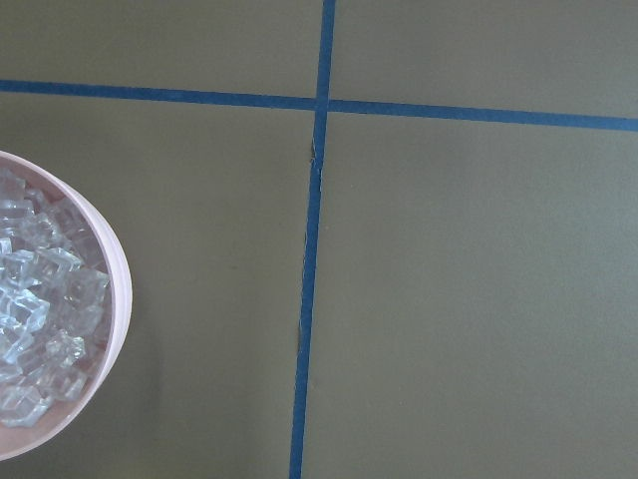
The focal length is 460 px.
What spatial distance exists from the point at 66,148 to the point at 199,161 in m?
0.113

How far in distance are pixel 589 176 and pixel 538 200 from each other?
4.6 centimetres

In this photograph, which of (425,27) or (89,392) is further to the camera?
(425,27)

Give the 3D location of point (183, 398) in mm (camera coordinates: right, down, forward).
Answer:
(-114, 134, 386)

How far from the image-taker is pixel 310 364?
38.5 cm

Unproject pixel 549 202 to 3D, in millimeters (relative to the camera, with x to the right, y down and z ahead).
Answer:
(190, -30, 381)

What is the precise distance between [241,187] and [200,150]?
0.046 m

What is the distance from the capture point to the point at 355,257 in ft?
1.259

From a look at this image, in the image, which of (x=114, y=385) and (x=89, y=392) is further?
(x=114, y=385)

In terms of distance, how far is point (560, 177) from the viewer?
0.381m

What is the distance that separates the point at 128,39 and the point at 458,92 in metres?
0.278

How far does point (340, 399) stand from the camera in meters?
0.384

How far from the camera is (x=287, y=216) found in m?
0.384

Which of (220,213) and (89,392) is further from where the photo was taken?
(220,213)

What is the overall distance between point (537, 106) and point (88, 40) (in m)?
0.379

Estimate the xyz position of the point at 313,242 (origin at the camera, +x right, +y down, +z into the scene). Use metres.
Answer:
(-0.006, 0.004, 0.384)

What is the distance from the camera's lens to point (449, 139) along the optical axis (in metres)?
0.382

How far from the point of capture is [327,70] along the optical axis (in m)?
0.383

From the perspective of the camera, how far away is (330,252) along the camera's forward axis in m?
0.384

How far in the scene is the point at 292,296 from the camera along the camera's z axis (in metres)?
0.384

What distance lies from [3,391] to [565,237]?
1.469 feet
